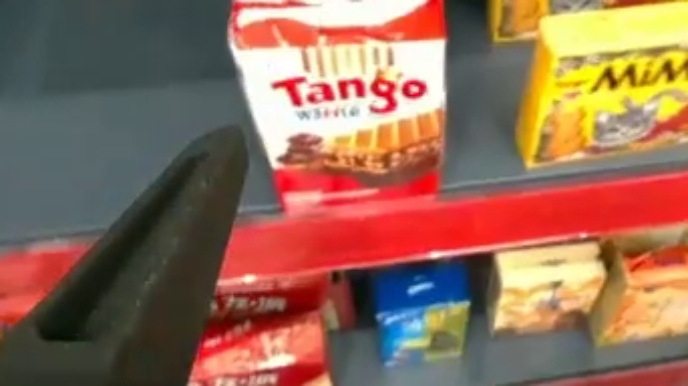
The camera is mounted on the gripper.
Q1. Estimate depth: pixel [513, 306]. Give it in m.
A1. approx. 0.735m

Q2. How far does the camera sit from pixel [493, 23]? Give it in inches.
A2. approx. 19.6in

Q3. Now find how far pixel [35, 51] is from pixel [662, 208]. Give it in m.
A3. approx. 0.482m

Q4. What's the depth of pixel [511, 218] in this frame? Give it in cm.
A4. approx. 43.3cm

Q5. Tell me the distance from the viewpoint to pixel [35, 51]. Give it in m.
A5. approx. 0.546m

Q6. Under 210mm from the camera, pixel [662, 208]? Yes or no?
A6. no

